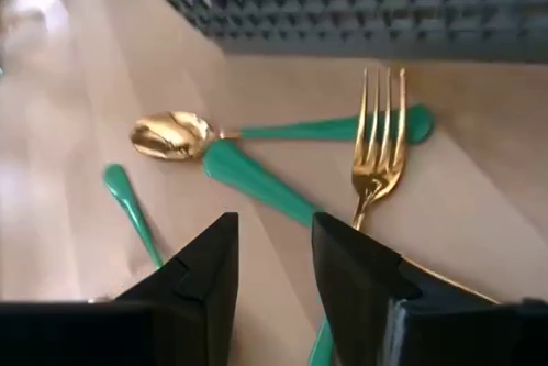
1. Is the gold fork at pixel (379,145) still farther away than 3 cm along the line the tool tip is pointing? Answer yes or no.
Yes.
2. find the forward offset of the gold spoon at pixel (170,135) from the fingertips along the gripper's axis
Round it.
5 in in the pointing direction.
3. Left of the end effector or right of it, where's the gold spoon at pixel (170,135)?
The answer is left.
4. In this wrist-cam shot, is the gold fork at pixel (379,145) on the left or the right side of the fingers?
Hmm, right.
